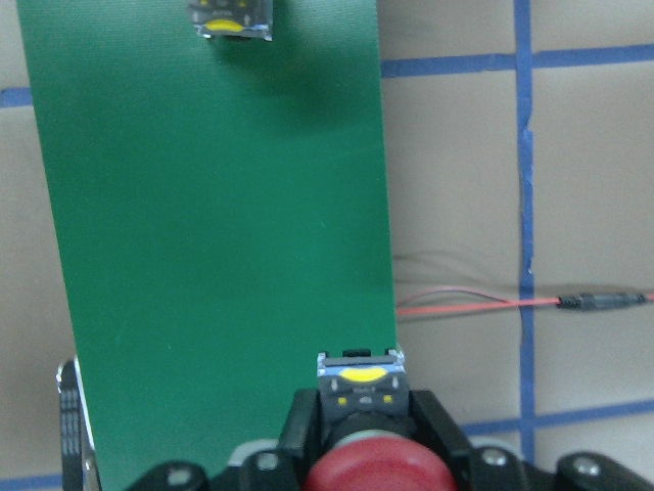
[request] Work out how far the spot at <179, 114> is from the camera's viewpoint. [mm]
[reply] That's 203 millimetres.
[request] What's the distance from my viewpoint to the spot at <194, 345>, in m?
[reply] 0.221 metres, roughly.
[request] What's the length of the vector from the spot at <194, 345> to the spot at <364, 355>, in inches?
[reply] 3.5 inches
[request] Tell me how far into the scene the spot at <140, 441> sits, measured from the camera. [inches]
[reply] 8.9 inches from the camera.
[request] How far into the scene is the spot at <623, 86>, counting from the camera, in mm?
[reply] 286 millimetres, roughly.
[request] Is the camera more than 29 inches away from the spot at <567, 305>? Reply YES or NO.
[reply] NO
